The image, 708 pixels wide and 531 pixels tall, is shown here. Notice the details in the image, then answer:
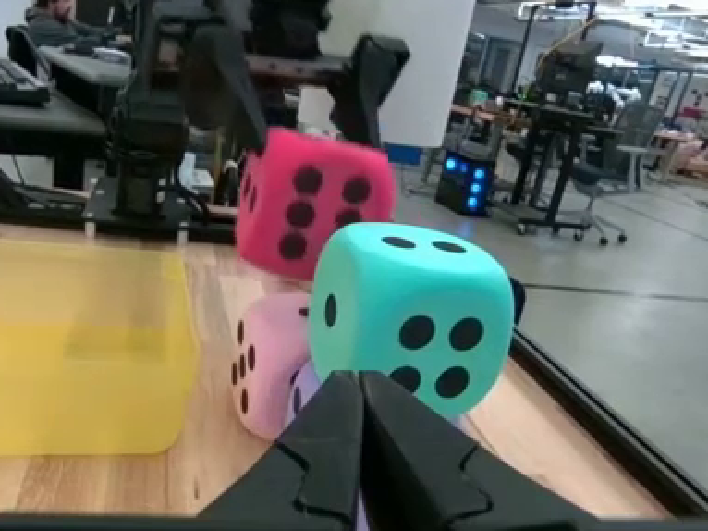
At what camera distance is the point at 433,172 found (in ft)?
18.636

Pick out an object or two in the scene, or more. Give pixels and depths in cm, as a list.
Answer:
- pink die (267, 367): 35.8 cm

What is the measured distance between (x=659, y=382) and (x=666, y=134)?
3.448 m

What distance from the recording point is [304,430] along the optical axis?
0.078 metres

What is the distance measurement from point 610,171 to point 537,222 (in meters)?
0.990

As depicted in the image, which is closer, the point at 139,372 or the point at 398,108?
the point at 139,372

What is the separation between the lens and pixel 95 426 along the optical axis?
32.5cm

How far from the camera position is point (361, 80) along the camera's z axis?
1.330 feet

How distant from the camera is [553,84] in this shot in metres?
4.643

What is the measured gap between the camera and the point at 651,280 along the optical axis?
162.10 inches

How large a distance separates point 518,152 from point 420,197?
0.858 metres

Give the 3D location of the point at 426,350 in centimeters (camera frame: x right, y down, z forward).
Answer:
(3.2, 3.9, 27.4)

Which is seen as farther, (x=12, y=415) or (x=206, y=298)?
(x=206, y=298)

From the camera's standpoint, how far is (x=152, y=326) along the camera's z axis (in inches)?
18.78

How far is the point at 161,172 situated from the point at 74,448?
44.2 cm

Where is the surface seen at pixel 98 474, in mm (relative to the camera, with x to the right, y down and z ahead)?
(-144, 118, 323)

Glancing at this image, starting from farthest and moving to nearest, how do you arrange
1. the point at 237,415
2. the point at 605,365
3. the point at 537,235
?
the point at 537,235, the point at 605,365, the point at 237,415

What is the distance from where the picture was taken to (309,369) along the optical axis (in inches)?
12.84
